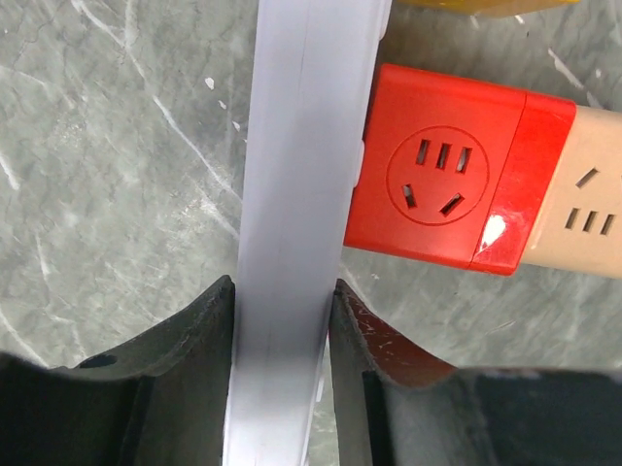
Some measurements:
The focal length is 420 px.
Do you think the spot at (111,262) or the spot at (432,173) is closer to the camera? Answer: The spot at (432,173)
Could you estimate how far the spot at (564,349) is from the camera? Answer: 23.7 cm
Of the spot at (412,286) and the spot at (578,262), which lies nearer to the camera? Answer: The spot at (578,262)
